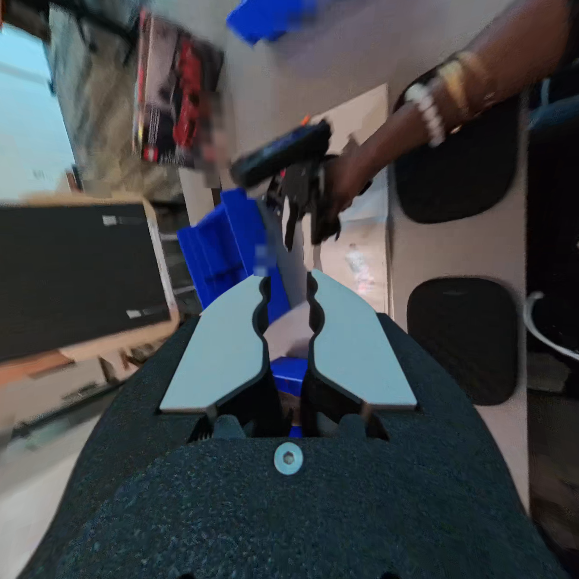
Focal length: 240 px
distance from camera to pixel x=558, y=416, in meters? 0.333 meters
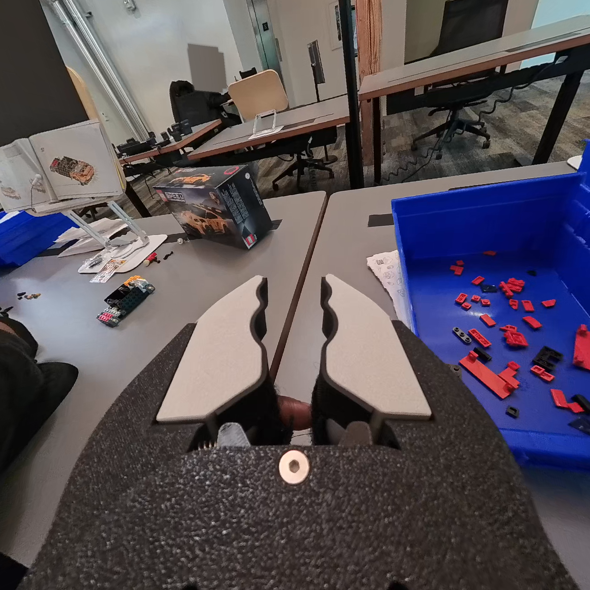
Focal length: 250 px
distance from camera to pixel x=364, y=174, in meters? 2.458 meters
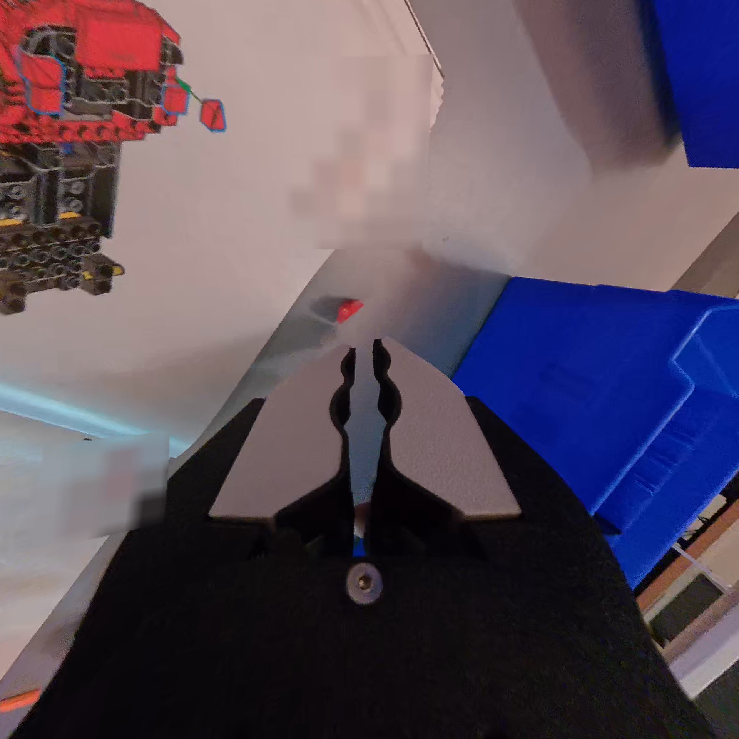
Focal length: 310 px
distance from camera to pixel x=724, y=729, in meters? 0.277 meters
